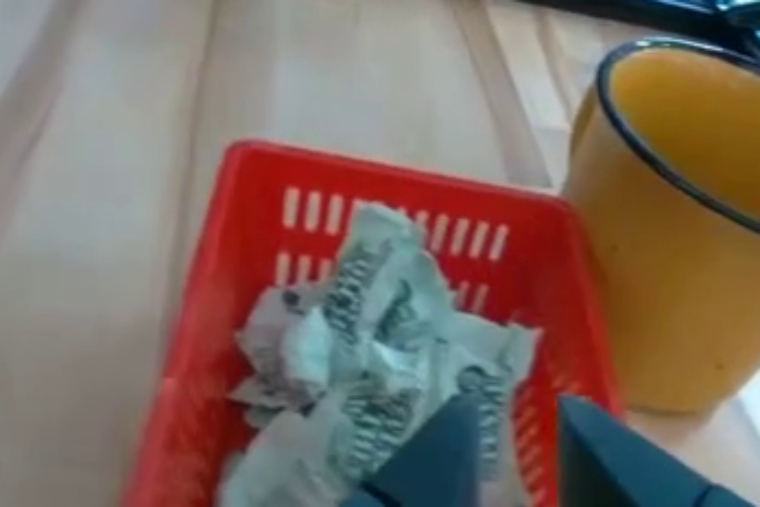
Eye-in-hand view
horizontal and vertical end effector correction for the amber cup at <719, 254>: Right: 63 mm / up: 0 mm
the red basket at <505, 243> ahead of fingertips along the gripper's axis: 139 mm
